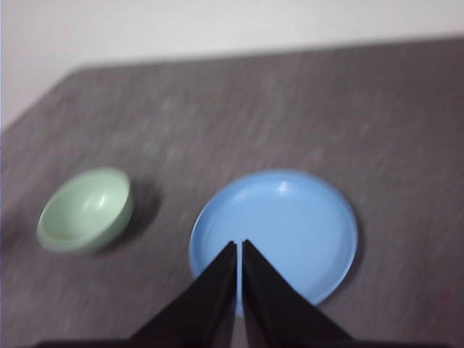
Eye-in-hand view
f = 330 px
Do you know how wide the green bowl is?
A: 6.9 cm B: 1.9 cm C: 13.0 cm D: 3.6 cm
C
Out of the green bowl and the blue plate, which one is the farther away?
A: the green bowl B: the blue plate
A
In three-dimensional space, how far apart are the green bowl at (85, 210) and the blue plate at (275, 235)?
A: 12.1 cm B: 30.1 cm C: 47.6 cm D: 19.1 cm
B
